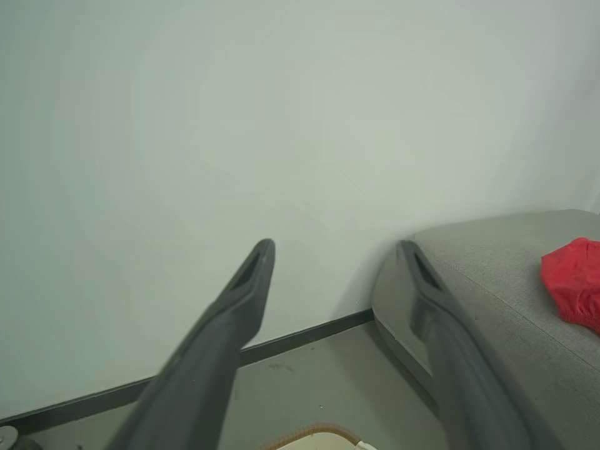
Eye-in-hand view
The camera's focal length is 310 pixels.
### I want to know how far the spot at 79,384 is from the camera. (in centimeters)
52.4 centimeters

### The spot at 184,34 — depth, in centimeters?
37.8 centimeters

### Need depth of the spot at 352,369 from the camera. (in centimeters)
70.5 centimeters

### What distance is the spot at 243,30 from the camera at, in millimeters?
402 millimeters

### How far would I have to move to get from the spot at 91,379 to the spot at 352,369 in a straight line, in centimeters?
52.0 centimeters

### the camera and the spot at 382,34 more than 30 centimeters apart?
Yes

